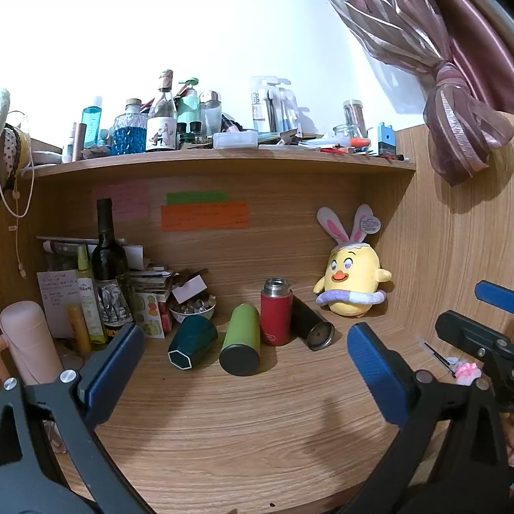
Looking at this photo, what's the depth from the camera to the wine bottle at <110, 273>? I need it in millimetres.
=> 362 millimetres
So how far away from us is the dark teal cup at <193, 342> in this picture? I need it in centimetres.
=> 38.3 centimetres
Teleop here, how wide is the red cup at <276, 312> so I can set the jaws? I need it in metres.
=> 0.059 metres
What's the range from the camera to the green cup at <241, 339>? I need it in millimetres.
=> 374 millimetres
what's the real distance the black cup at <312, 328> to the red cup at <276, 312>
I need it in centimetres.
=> 7.2 centimetres
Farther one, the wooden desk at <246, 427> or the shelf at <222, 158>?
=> the shelf
